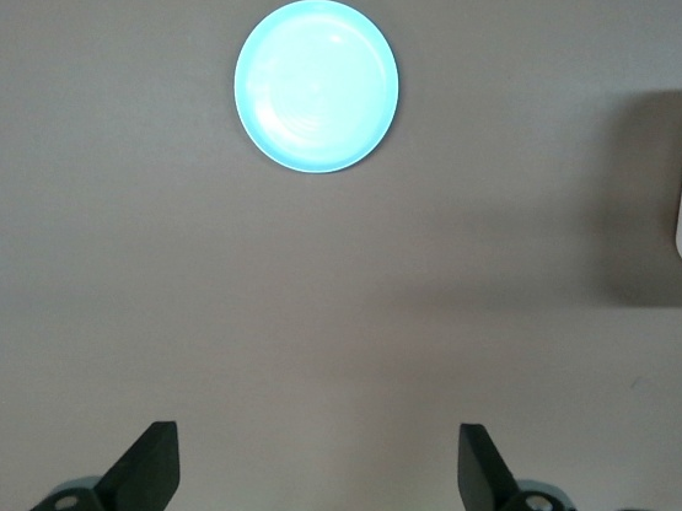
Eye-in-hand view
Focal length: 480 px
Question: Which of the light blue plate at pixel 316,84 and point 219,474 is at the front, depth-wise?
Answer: The light blue plate at pixel 316,84

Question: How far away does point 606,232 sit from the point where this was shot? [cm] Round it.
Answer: 57 centimetres

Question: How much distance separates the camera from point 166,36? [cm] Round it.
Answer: 55 centimetres

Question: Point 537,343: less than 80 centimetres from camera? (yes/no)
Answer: Yes

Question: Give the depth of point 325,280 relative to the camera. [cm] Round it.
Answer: 60 centimetres

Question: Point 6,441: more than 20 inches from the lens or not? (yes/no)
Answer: Yes

